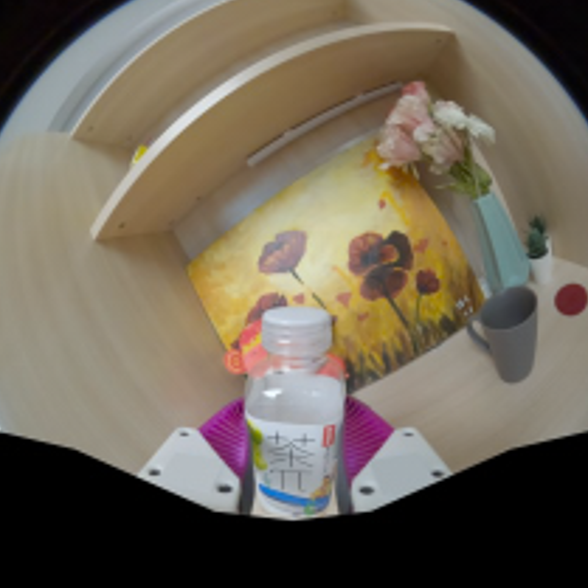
(1) In this image, which is closer: the spot at (476, 184) or the spot at (353, 133)?
Solution: The spot at (476, 184)
(2) Is the spot at (296, 431) nearer the camera than the spot at (420, 108) is?
Solution: Yes
(3) How far does the camera sit from the spot at (187, 195) (centimeters)?
Solution: 42.8 centimeters
(4) depth from camera for the spot at (339, 263)
Report lengths in centimeters.
Solution: 42.5 centimeters
